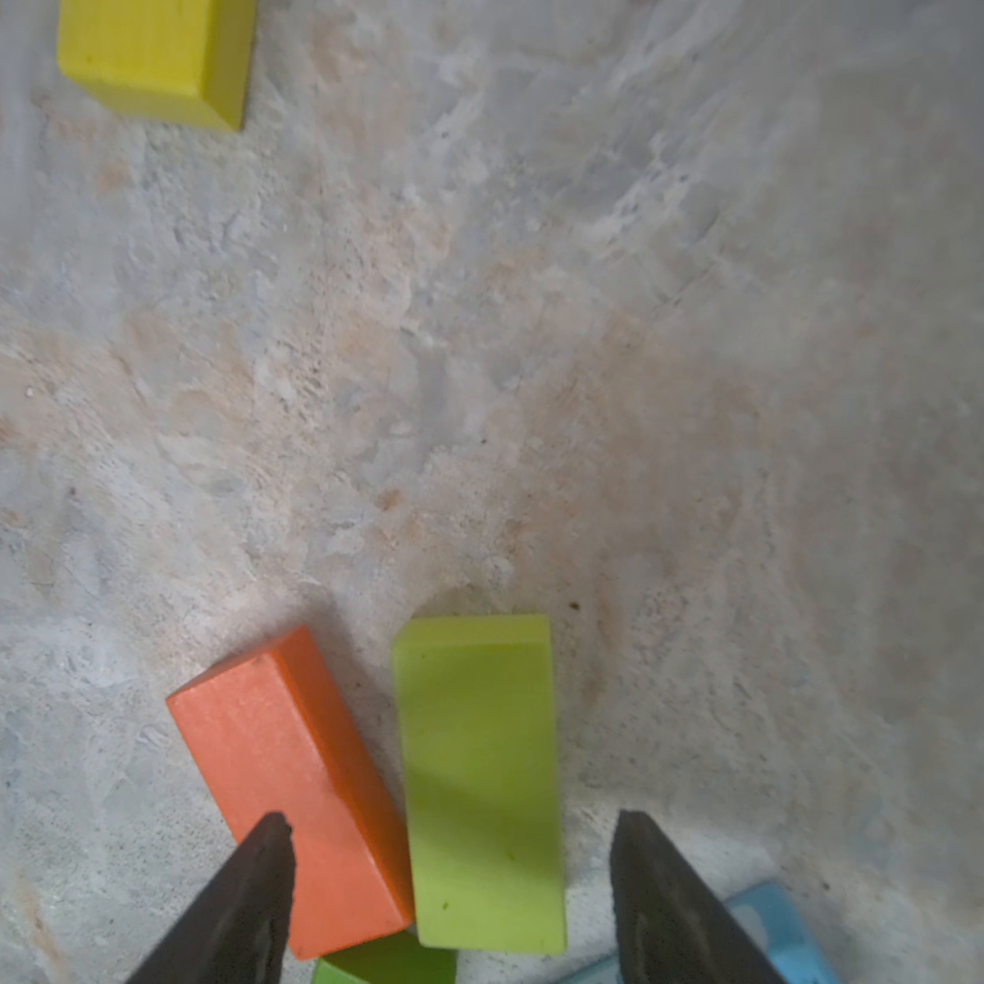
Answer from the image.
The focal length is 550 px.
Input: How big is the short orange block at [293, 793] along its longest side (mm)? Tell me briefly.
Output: Around 63mm long.
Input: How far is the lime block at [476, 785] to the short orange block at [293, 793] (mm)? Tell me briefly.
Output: approx 38mm
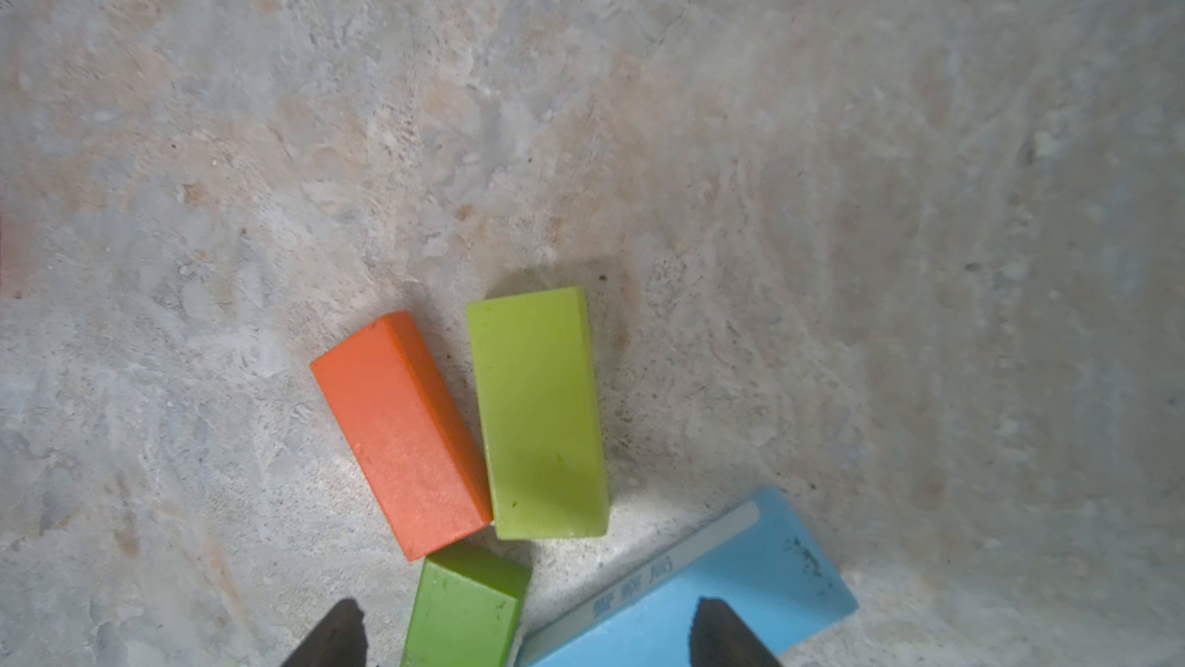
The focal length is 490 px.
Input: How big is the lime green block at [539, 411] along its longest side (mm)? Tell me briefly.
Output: Around 61mm long.
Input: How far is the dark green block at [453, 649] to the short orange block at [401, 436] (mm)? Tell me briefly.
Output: approx 60mm
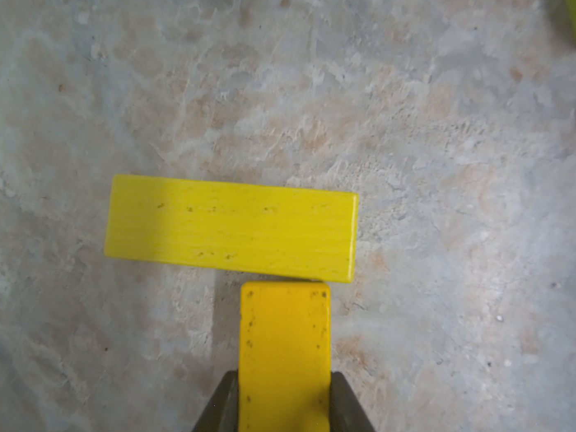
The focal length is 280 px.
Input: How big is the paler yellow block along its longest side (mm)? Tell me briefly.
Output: Around 83mm long.
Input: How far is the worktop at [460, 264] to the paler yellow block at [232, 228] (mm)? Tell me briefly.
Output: approx 80mm
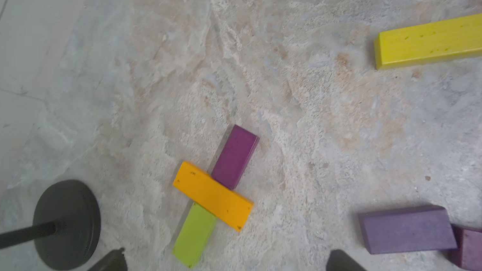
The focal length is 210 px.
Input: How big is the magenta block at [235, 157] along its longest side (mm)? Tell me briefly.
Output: Around 59mm long.
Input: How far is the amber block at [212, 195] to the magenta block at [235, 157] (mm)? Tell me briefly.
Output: approx 45mm
